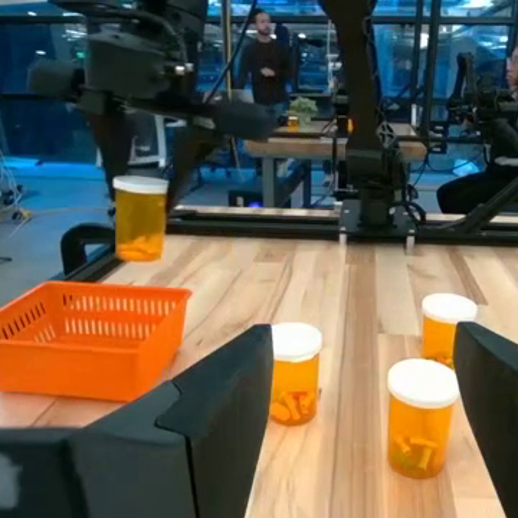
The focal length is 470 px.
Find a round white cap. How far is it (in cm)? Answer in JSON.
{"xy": [448, 308], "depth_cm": 38.6}
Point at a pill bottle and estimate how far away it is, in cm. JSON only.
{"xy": [423, 387], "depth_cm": 28.6}
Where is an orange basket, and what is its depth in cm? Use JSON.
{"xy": [97, 350], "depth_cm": 35.2}
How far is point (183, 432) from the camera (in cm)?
6.0
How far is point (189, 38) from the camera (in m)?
0.358
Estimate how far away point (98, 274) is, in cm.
59.4
